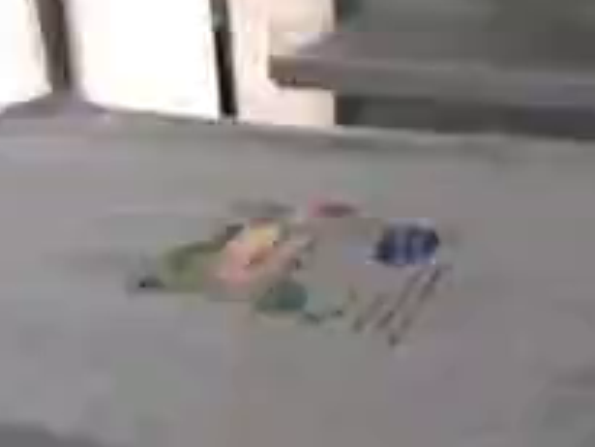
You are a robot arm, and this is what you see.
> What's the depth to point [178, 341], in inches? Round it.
About 17in from the camera.
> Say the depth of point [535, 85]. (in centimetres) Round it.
About 122cm from the camera.
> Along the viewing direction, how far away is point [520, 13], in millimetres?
Roughly 1572mm.
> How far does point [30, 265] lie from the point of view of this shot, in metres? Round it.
Close to 0.53m.
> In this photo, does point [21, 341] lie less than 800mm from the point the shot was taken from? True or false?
True
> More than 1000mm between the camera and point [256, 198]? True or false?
False
